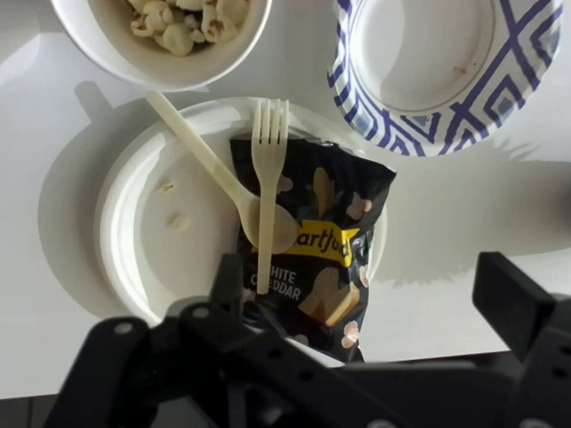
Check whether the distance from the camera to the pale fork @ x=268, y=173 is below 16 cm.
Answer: no
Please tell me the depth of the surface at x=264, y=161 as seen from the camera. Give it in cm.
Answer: I'd estimate 30.7 cm.
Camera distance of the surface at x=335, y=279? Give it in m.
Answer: The depth is 0.317 m.
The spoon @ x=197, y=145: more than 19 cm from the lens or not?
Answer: yes
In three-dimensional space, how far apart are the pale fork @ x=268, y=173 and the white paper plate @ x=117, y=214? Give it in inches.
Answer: Approximately 4.5 in.
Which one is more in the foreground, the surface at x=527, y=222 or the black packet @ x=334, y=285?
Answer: The black packet @ x=334, y=285 is closest.
